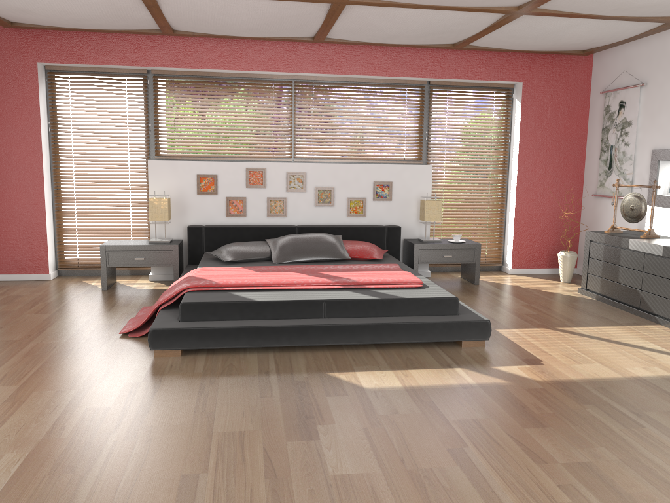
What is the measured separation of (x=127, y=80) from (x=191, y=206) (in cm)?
141

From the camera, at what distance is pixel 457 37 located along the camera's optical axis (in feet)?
17.3

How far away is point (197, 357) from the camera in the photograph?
140 inches

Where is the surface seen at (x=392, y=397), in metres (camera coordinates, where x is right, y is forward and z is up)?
(0.30, 3.00, -0.75)

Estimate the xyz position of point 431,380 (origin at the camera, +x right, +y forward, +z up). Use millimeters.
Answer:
(540, 3247, -719)

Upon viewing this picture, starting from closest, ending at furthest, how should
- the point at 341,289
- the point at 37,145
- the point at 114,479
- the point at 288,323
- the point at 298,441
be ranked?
the point at 114,479 < the point at 298,441 < the point at 288,323 < the point at 341,289 < the point at 37,145

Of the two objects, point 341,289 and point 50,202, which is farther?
point 50,202

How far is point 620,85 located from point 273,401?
4979 millimetres

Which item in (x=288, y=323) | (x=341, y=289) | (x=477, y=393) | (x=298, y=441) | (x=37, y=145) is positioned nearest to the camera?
(x=298, y=441)

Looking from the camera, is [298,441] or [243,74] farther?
[243,74]

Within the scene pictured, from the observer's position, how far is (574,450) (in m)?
2.46

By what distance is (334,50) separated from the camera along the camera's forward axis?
5900 millimetres

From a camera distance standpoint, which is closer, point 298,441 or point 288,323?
point 298,441

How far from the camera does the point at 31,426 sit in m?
2.60

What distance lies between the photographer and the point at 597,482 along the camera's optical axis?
2.21m

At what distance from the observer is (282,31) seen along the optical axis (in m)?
5.10

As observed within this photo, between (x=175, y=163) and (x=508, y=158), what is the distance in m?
3.62

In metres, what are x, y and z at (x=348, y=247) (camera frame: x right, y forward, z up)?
(0.13, 5.46, 0.04)

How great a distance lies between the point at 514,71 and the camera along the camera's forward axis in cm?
621

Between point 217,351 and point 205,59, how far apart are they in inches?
130

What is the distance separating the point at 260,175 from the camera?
19.3ft

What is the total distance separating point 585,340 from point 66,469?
332 cm

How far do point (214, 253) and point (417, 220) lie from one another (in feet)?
7.21
